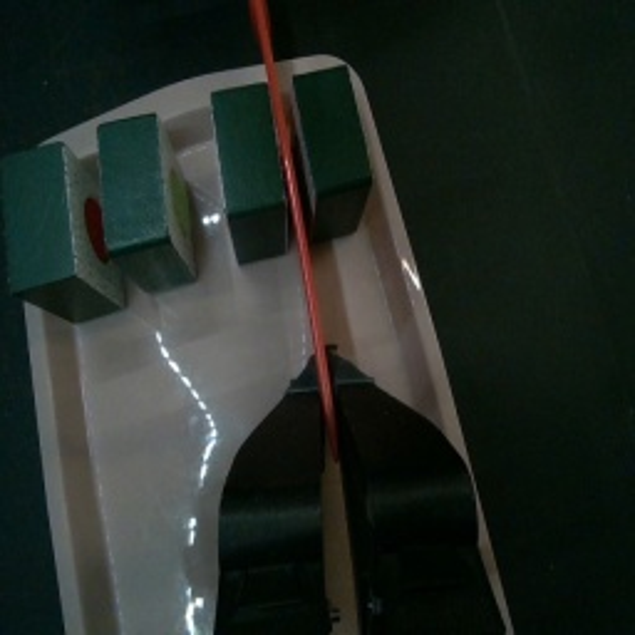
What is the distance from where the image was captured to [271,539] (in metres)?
0.071

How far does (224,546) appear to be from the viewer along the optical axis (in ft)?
0.230

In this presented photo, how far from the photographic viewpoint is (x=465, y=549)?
7.3 centimetres

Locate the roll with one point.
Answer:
[261,162]

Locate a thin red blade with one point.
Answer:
(288, 177)

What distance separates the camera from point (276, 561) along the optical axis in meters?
0.071

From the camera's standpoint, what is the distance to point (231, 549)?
7.0 centimetres
